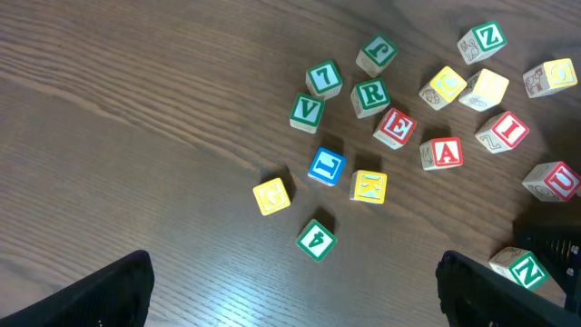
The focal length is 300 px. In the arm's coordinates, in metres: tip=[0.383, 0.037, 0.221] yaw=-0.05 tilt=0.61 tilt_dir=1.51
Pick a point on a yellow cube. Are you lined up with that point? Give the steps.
Yellow cube: at (270, 195)
Spot straight below the gripper: (289, 226)
Error right in the picture ≈ -0.019 m
Error up in the picture ≈ 0.031 m
Picture right, in the arm's axes = (cos(yaw), sin(yaw)) = (cos(-0.05), sin(-0.05)) = (0.999, -0.050)
Picture up, in the arm's axes = (-sin(yaw), cos(yaw)) = (0.050, 0.999)
Move = error right * picture right + error up * picture up = -0.019 * (0.999, -0.050) + 0.031 * (0.050, 0.999) = (-0.017, 0.032) m
Goal = tip + move = (0.383, 0.037) + (-0.017, 0.032) = (0.366, 0.069) m
Distance to move = sqrt((-0.017)^2 + 0.032^2) = 0.036 m
Lined up (within 0.02 m)? 0.036 >= 0.02, so no
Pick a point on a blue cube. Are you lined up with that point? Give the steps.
Blue cube: at (328, 166)
Spot straight below the gripper: (289, 226)
Error right in the picture ≈ 0.039 m
Error up in the picture ≈ 0.061 m
Picture right, in the arm's axes = (cos(yaw), sin(yaw)) = (cos(-0.05), sin(-0.05)) = (0.999, -0.050)
Picture up, in the arm's axes = (-sin(yaw), cos(yaw)) = (0.050, 0.999)
Move = error right * picture right + error up * picture up = 0.039 * (0.999, -0.050) + 0.061 * (0.050, 0.999) = (0.042, 0.059) m
Goal = tip + move = (0.383, 0.037) + (0.042, 0.059) = (0.425, 0.096) m
Distance to move = sqrt(0.042^2 + 0.059^2) = 0.072 m
Lined up (within 0.02 m)? 0.072 >= 0.02, so no
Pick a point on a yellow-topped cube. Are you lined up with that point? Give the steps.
Yellow-topped cube: at (483, 94)
Spot straight below the gripper: (289, 226)
Error right in the picture ≈ 0.201 m
Error up in the picture ≈ 0.138 m
Picture right, in the arm's axes = (cos(yaw), sin(yaw)) = (cos(-0.05), sin(-0.05)) = (0.999, -0.050)
Picture up, in the arm's axes = (-sin(yaw), cos(yaw)) = (0.050, 0.999)
Move = error right * picture right + error up * picture up = 0.201 * (0.999, -0.050) + 0.138 * (0.050, 0.999) = (0.208, 0.128) m
Goal = tip + move = (0.383, 0.037) + (0.208, 0.128) = (0.591, 0.165) m
Distance to move = sqrt(0.208^2 + 0.128^2) = 0.244 m
Lined up (within 0.02 m)? 0.244 >= 0.02, so no
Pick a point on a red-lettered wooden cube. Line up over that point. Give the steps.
Red-lettered wooden cube: at (394, 131)
Spot straight below the gripper: (289, 226)
Error right in the picture ≈ 0.106 m
Error up in the picture ≈ 0.097 m
Picture right, in the arm's axes = (cos(yaw), sin(yaw)) = (cos(-0.05), sin(-0.05)) = (0.999, -0.050)
Picture up, in the arm's axes = (-sin(yaw), cos(yaw)) = (0.050, 0.999)
Move = error right * picture right + error up * picture up = 0.106 * (0.999, -0.050) + 0.097 * (0.050, 0.999) = (0.111, 0.092) m
Goal = tip + move = (0.383, 0.037) + (0.111, 0.092) = (0.494, 0.129) m
Distance to move = sqrt(0.111^2 + 0.092^2) = 0.144 m
Lined up before the move (within 0.02 m)? 0.144 >= 0.02, so no
